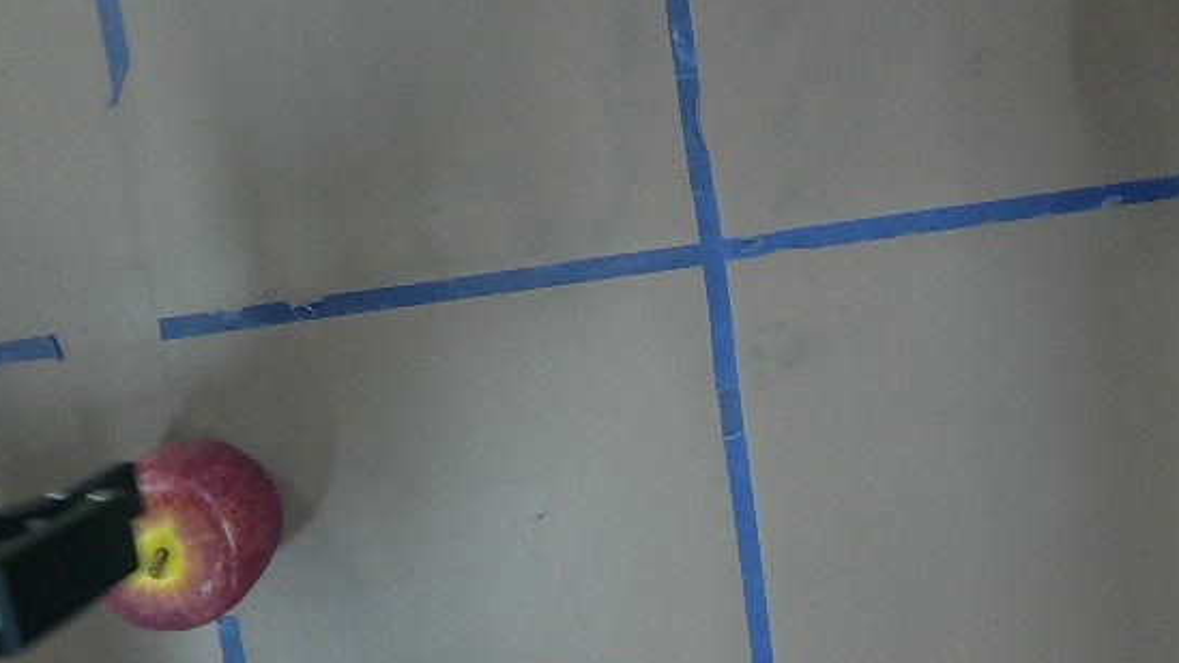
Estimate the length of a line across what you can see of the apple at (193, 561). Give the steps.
True span ≈ 7.9 cm
Edges: (178, 628), (222, 442)
Span in the image = √((222 - 178)² + (628 - 442)²) = 191 px
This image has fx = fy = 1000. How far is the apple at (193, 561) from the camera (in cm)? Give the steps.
Distance from the camera = focal length · true span / span in the image = 1000 · 7.9 / 191 = 41.4 cm
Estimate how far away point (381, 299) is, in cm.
44.5
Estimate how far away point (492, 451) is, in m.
0.46
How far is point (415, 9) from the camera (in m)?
0.43
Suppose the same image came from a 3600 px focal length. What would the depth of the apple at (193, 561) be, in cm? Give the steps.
Distance from the camera = focal length · true span / span in the image = 3600 · 7.9 / 191 = 148.9 cm
